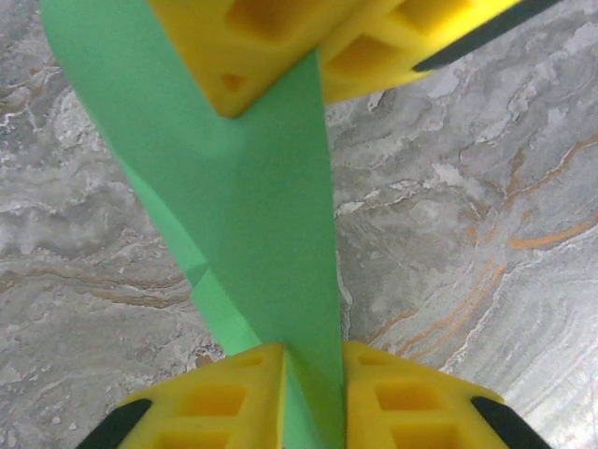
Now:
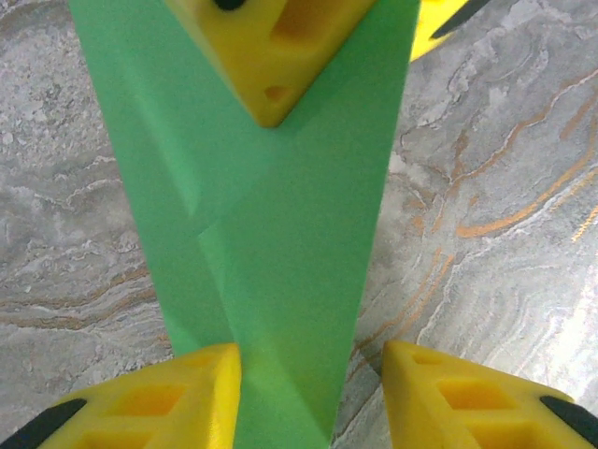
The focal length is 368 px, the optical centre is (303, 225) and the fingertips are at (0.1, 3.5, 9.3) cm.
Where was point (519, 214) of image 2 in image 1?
[572, 230]
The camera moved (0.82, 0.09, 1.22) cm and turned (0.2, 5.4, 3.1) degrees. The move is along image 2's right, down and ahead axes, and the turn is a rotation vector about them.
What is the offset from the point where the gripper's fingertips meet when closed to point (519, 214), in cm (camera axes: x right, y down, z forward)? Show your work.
Same point in image 1: (572, 230)
Lens distortion: small
Without the rotation = (572, 230) rotated by (-0.2, -5.4, -3.1) degrees = (522, 218)
Parallax in y = 218 - 214 = 4 px, too small to triangulate
Depth ≈ 9.8 cm
Right of the camera = (x - centre x) × depth / focal length = (519 - 303) × 9.8 / 368 = 5.8 cm
Down from the camera = (y - centre y) × depth / focal length = (214 - 225) × 9.8 / 368 = -0.3 cm
Offset = (right, down, depth) - fingertips = (5.8, -0.3, 9.8) - (0.1, 3.5, 9.3) = (5.7, -3.8, 0.5) cm
Between the fingers? no
